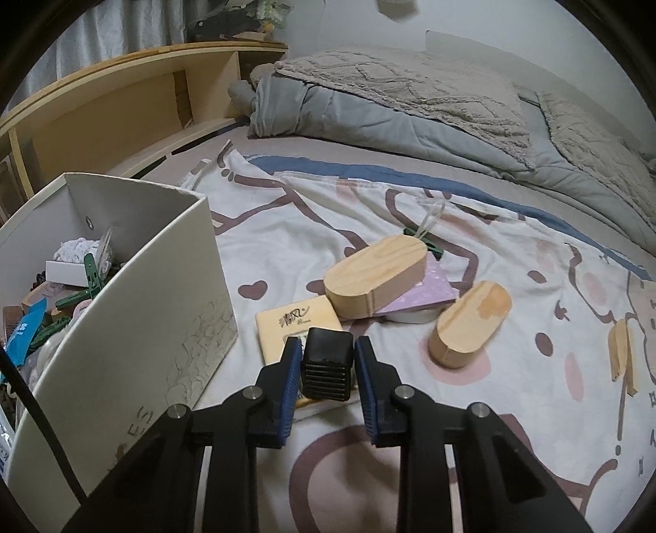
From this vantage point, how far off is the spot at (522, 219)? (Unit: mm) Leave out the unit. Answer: 237
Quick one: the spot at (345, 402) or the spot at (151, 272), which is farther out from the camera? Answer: spot at (345, 402)
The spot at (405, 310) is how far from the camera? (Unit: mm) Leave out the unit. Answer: 179
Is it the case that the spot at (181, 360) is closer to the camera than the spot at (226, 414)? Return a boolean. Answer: false
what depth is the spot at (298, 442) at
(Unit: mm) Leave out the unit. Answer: 125
